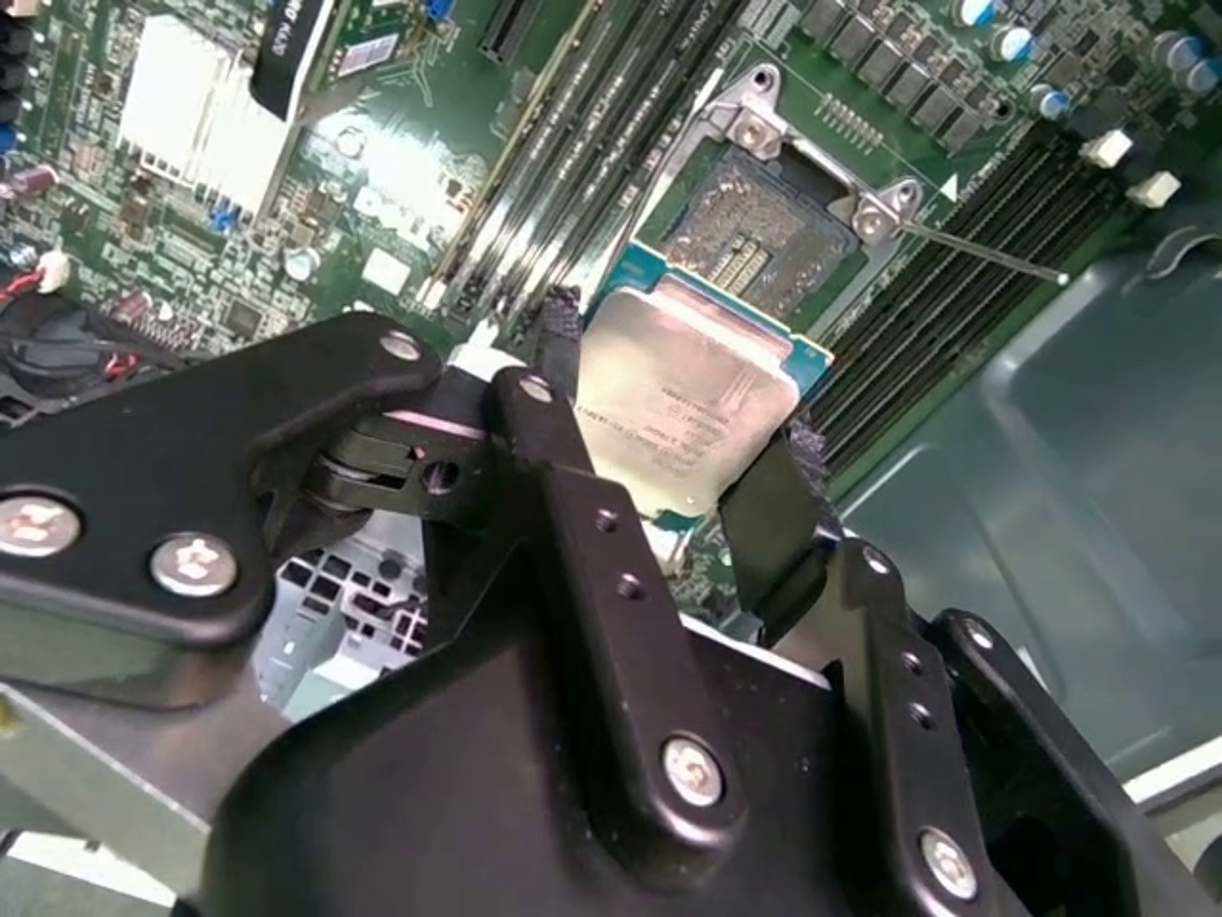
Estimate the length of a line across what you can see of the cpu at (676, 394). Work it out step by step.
Physical span ≈ 4.3 cm
Opposite edges: (583, 332), (761, 451)
Span in pixels = sqrt((761 - 583)^2 + (451 - 332)^2) = 214 px
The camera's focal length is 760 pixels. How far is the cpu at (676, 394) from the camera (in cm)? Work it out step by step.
Distance from the camera = focal length * physical span / span in pixels = 760 * 4.3 / 214 = 15.3 cm
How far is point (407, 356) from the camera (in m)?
0.103
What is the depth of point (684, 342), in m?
0.137
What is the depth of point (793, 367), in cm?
14.5
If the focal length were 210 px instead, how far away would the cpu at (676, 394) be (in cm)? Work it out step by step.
Distance from the camera = focal length * physical span / span in pixels = 210 * 4.3 / 214 = 4.2 cm
